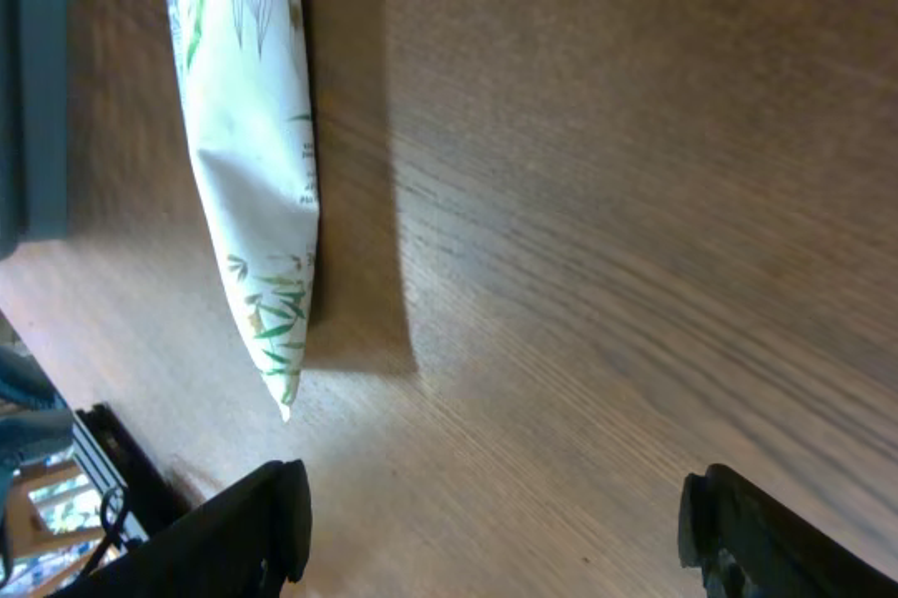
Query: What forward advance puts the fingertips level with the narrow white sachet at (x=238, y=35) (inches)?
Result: Approx. 6.2 in
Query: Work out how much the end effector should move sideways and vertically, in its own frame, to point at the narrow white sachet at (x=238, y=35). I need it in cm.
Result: Left by 9.7 cm and up by 7.7 cm
